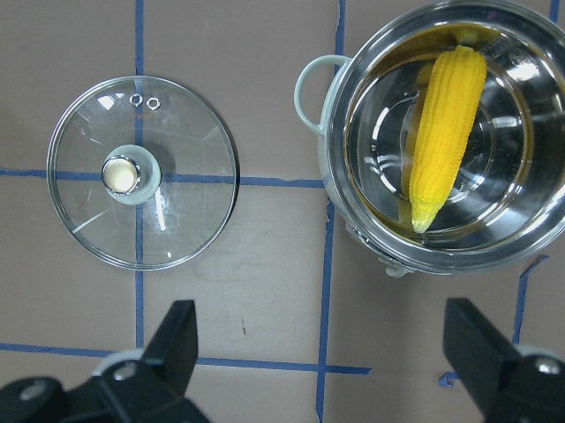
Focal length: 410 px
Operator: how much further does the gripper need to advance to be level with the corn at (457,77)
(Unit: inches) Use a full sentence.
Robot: The axial distance from the jaws to the corn at (457,77) is 10.7 in.
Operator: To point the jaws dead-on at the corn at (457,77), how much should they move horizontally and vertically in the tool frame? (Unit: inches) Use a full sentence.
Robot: In gripper coordinates, pointing the fingers straight at the corn at (457,77) calls for a shift of 5.7 in to the right and 4.5 in up.
